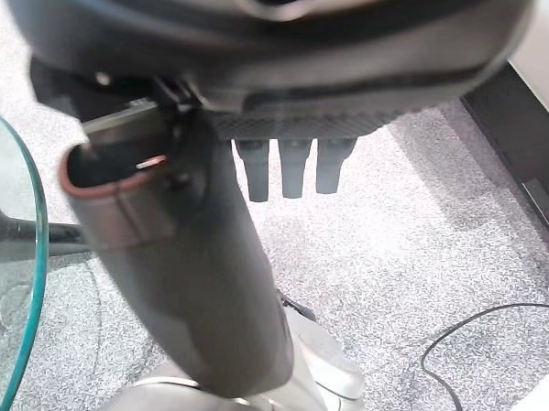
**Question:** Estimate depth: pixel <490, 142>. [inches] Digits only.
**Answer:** 24.1

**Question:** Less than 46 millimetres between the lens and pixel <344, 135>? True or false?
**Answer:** False

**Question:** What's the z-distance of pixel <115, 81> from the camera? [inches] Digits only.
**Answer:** 2.1

